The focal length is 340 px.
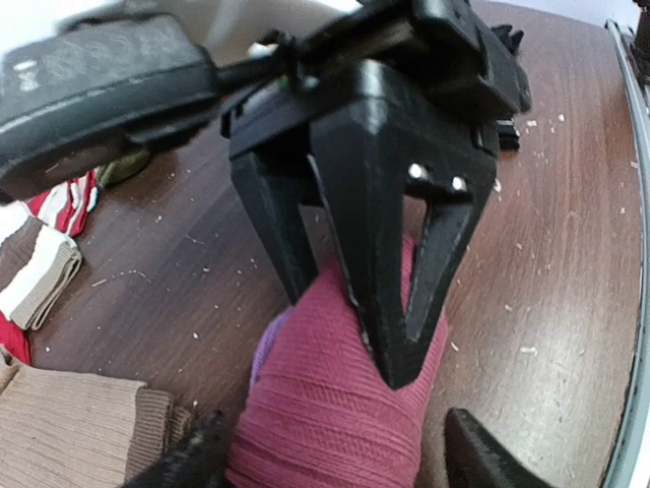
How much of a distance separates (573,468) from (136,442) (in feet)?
0.579

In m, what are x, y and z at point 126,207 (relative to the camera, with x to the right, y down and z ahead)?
(-0.162, -0.036, 0.232)

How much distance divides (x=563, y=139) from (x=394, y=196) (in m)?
0.205

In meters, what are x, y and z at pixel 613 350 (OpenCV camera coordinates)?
(0.126, 0.043, 0.114)

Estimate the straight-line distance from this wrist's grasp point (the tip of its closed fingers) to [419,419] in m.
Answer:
0.026

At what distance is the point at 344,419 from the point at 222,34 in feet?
0.320

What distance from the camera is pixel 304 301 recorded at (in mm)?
101

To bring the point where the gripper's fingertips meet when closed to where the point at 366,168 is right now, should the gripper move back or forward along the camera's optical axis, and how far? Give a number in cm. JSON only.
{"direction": "back", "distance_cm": 2.2}

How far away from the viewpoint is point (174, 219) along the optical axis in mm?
211

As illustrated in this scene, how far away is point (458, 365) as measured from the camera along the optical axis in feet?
0.419

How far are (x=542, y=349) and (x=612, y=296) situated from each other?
52 mm

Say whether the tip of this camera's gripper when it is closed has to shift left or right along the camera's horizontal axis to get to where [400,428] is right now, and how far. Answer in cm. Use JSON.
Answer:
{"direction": "right", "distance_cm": 1.7}

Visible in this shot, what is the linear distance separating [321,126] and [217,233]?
0.449 feet

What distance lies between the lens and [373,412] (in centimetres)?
8.3

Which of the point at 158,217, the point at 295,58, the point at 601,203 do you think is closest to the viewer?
the point at 295,58

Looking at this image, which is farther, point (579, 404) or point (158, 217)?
point (158, 217)

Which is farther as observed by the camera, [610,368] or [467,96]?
[610,368]

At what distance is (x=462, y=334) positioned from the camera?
0.444ft

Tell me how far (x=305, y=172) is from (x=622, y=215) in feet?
0.608

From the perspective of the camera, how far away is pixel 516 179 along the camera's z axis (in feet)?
0.597

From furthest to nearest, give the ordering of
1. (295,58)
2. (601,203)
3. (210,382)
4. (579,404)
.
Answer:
(601,203) > (210,382) > (579,404) > (295,58)

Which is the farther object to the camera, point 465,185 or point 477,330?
point 477,330

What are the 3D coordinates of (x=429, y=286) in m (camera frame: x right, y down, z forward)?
(0.029, 0.010, 0.100)

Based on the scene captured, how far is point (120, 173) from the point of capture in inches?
9.47

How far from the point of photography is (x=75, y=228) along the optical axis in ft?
0.735

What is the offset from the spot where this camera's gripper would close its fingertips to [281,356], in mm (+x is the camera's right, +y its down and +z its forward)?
(-16, -23, 1)

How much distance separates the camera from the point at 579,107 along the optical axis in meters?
0.220
